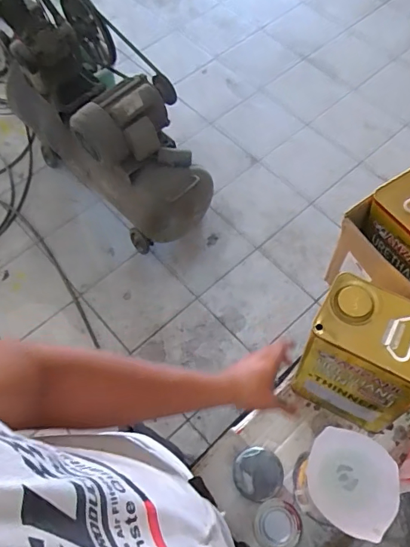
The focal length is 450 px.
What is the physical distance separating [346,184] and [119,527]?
180.1 centimetres

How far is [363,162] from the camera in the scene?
75.72 inches

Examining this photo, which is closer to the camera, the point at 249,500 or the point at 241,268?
the point at 249,500

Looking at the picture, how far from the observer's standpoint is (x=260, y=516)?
0.63 metres

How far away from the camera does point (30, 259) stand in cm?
174.0

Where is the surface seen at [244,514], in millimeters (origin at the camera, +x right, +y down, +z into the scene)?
(62, 374, 688)

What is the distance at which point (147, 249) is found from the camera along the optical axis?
169.7 cm

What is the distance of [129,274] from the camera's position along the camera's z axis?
1.73m

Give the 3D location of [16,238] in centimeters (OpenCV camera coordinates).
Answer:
(-70.8, -12.8, 176.8)

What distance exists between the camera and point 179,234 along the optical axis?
5.021 feet

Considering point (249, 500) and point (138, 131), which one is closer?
point (249, 500)

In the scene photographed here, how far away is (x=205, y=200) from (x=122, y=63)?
0.49 meters

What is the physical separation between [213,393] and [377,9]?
259.0 centimetres

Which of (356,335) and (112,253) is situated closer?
(356,335)

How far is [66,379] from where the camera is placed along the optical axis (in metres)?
0.45

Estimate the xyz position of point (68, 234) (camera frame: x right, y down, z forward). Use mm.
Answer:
(-516, -145, 1769)

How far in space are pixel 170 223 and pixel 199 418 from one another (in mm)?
630

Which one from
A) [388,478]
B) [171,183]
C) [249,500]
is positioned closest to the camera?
[388,478]

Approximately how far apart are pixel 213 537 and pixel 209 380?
179mm

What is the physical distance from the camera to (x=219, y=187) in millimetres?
1869

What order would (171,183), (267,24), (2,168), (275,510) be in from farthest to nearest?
(267,24) → (2,168) → (171,183) → (275,510)

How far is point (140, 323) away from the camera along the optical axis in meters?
1.69

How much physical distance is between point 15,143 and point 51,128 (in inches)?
26.38
